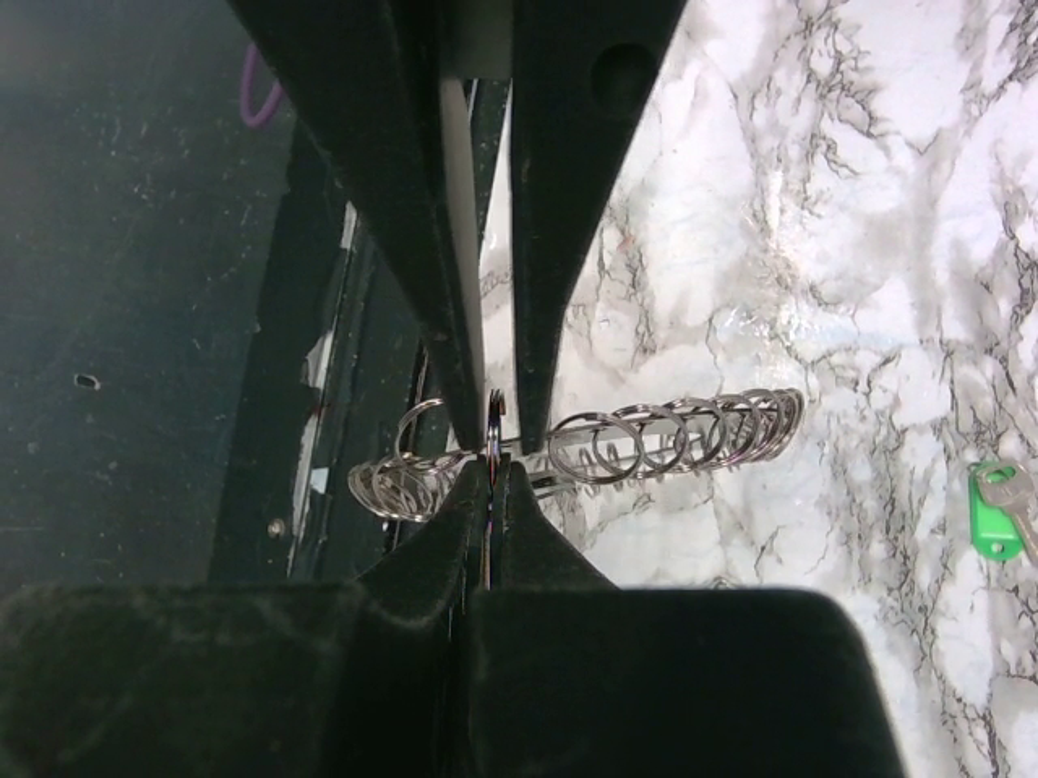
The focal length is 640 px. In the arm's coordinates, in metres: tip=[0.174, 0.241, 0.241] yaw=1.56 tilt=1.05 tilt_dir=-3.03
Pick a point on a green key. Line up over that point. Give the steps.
Green key: pixel (993, 530)
Where the gripper would land: (599, 490)
Gap right in the picture ≈ 0.199 m
Gap up in the picture ≈ -0.025 m
Picture right, in the arm's axes = (cos(yaw), sin(yaw)) = (cos(1.56), sin(1.56)) = (0.011, 1.000)
Picture up, in the arm's axes = (-sin(yaw), cos(yaw)) = (-1.000, 0.011)
Move = gap right × picture right + gap up × picture up = 0.199 × (0.011, 1.000) + (-0.025) × (-1.000, 0.011) = (0.027, 0.199) m
Goal = tip + move = (0.174, 0.241) + (0.027, 0.199) = (0.201, 0.440) m
Distance to move = √(0.027² + 0.199²) = 0.201 m
Lined up already (within 0.02 m)? 0.201 ≥ 0.02, so no
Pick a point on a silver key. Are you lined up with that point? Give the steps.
Silver key: pixel (1011, 493)
Where the gripper would land: (599, 490)
Gap right in the picture ≈ 0.209 m
Gap up in the picture ≈ -0.007 m
Picture right, in the arm's axes = (cos(yaw), sin(yaw)) = (cos(1.56), sin(1.56)) = (0.011, 1.000)
Picture up, in the arm's axes = (-sin(yaw), cos(yaw)) = (-1.000, 0.011)
Move = gap right × picture right + gap up × picture up = 0.209 × (0.011, 1.000) + (-0.007) × (-1.000, 0.011) = (0.009, 0.209) m
Goal = tip + move = (0.174, 0.241) + (0.009, 0.209) = (0.183, 0.450) m
Distance to move = √(0.009² + 0.209²) = 0.209 m
Lined up (within 0.02 m)? 0.209 ≥ 0.02, so no
